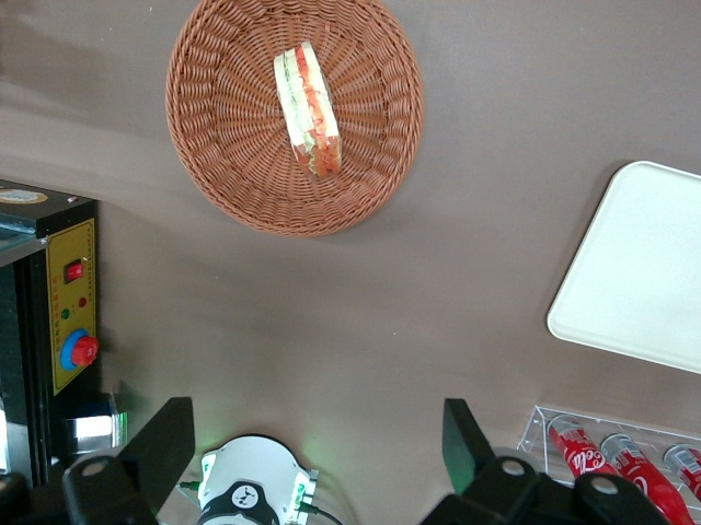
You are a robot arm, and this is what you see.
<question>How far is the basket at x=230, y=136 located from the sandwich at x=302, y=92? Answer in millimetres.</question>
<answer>137 mm</answer>
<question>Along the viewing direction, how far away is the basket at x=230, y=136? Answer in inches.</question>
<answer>21.2 in</answer>
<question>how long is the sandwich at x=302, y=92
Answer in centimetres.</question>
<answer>15.3 cm</answer>
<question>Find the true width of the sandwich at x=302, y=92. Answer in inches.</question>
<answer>2.0 in</answer>
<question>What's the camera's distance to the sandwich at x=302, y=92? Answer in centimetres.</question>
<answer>44.8 cm</answer>
